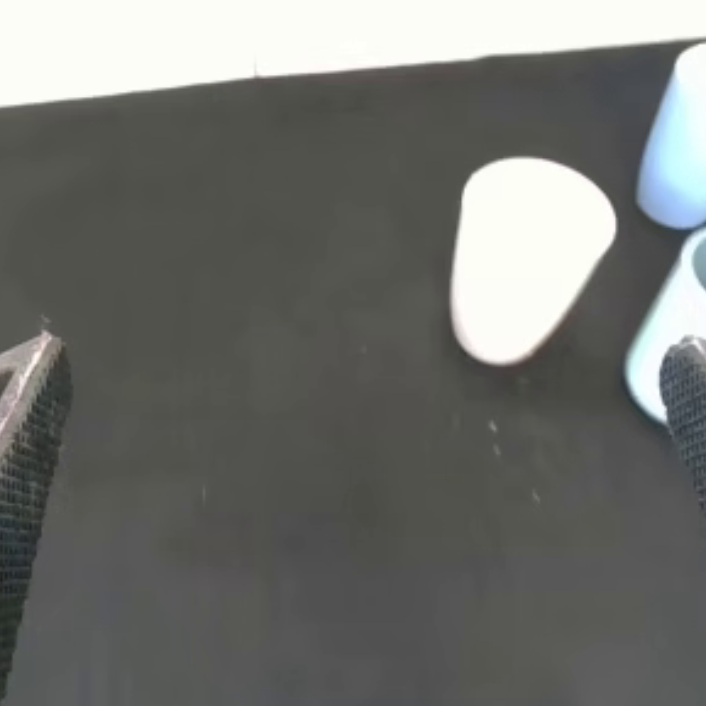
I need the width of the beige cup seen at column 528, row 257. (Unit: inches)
Side to side, the width of the beige cup seen at column 528, row 257 is about 2.9 inches.
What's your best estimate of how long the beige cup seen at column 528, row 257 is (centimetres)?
The longest visible dimension of the beige cup seen at column 528, row 257 is 11.2 centimetres.
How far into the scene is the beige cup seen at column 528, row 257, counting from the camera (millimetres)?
The depth of the beige cup seen at column 528, row 257 is 406 millimetres.
